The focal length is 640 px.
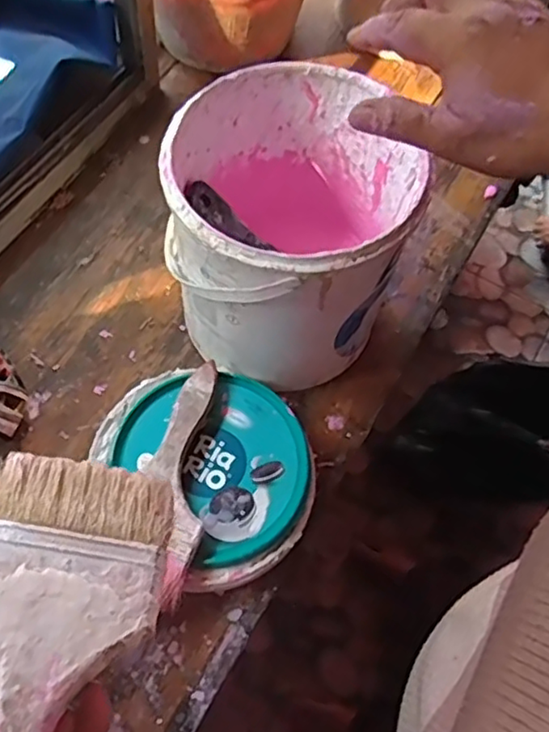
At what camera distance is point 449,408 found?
47.86 inches

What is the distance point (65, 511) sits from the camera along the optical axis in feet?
0.851

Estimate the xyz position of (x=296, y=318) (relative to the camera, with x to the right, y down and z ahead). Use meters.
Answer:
(0.015, -0.033, 0.460)

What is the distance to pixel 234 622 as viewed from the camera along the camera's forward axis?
47.8cm

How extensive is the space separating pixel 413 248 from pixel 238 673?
764 mm

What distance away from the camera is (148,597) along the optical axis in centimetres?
24.5

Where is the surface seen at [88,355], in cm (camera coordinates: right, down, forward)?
(-16.9, -0.8, 56.8)

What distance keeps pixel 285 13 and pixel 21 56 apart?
27.2 cm

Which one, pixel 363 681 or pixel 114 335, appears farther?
pixel 363 681

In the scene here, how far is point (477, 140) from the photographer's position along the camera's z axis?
0.331 metres

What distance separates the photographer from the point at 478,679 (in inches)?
10.17

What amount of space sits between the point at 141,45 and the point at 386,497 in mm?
866

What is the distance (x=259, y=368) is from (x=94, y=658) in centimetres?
32.8

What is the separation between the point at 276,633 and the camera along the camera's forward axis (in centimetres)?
106.2

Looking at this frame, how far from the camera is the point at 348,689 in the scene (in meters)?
1.041

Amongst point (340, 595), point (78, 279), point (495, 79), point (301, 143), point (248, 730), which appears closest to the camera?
point (495, 79)

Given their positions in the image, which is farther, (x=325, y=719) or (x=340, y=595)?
(x=340, y=595)

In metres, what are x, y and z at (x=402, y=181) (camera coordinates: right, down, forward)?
(0.095, -0.137, 0.494)

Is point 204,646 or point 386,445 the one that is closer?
point 204,646

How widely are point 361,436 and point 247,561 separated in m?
0.152

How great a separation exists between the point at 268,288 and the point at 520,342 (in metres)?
1.111

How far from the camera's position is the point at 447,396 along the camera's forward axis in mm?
1229

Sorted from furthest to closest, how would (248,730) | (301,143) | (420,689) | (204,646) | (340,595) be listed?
(340,595) > (248,730) > (301,143) > (204,646) > (420,689)
